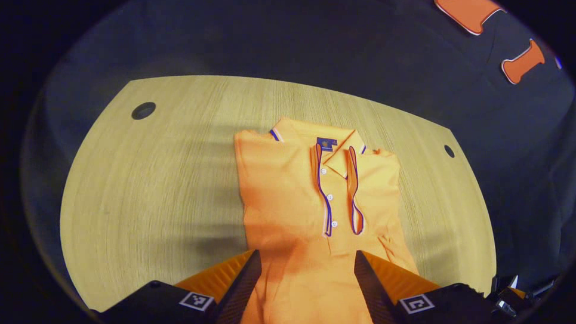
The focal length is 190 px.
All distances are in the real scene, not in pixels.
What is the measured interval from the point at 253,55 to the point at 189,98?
0.17 meters

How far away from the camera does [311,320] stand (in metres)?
0.16

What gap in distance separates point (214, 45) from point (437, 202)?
0.63 m

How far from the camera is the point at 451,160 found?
16.97 inches

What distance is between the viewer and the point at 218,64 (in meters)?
0.38

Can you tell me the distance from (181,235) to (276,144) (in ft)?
0.70

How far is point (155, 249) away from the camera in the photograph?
0.587ft

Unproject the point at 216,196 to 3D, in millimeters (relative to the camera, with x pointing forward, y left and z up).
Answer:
(246, 99, -52)

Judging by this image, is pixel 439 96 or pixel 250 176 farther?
pixel 439 96

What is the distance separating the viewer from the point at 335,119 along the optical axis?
1.325 ft

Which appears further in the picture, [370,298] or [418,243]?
[418,243]

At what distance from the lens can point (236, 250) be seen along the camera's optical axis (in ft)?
0.68

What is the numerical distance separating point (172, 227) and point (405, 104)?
652 mm

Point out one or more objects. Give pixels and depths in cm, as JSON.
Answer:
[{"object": "wooden table", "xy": [154, 196], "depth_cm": 22.1}, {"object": "orange polo shirt", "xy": [309, 196], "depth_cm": 26.5}]

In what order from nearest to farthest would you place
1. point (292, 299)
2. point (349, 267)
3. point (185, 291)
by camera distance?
point (185, 291), point (292, 299), point (349, 267)

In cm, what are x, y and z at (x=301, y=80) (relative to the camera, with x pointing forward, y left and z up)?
(44.4, -2.8, 23.4)

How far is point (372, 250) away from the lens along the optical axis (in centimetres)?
23.5

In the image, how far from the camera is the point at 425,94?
1.382 ft
